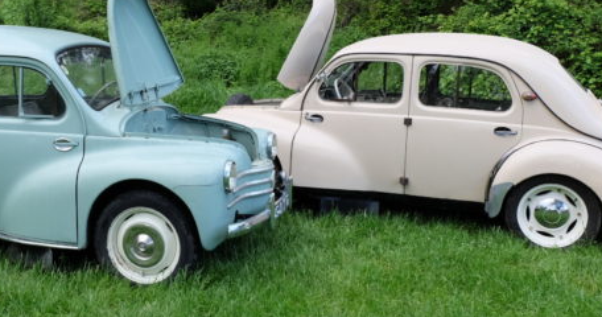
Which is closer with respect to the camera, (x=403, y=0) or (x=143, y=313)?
(x=143, y=313)

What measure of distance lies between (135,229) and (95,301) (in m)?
0.59

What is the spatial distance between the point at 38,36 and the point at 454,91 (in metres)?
3.67

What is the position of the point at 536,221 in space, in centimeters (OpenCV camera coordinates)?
(189, 50, 622)

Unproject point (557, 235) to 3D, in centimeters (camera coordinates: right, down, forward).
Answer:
(204, 61, 620)

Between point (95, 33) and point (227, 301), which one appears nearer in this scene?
point (227, 301)

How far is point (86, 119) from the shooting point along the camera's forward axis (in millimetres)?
5112

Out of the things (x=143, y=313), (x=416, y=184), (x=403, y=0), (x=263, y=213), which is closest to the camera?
(x=143, y=313)

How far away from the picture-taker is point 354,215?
6.76 metres

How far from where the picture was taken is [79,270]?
5.11 meters

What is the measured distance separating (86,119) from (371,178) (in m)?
2.66

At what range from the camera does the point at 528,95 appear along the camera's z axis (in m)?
6.25

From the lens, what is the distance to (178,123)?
6.08 m

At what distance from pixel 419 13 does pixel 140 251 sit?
517 inches

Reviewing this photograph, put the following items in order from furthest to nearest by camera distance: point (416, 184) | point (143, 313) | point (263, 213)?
point (416, 184) > point (263, 213) > point (143, 313)

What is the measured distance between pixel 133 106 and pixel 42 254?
1.26 metres

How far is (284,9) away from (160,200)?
46.9 ft

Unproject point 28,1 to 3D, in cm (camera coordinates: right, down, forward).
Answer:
(-612, -351, 1609)

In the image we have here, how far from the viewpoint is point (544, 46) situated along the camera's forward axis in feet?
40.4

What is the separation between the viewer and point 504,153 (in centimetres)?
627

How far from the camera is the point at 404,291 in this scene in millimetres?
5126

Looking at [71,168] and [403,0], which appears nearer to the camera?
[71,168]

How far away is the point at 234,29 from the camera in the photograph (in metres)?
17.6
